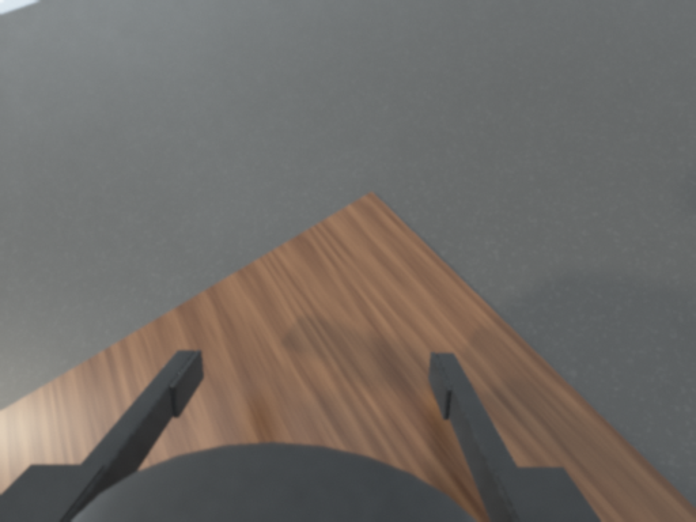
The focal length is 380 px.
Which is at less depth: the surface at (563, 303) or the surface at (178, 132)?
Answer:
surface at (563, 303)
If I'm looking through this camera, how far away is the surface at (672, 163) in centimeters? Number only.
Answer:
22.9
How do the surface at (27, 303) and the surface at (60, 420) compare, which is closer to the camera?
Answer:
surface at (60, 420)
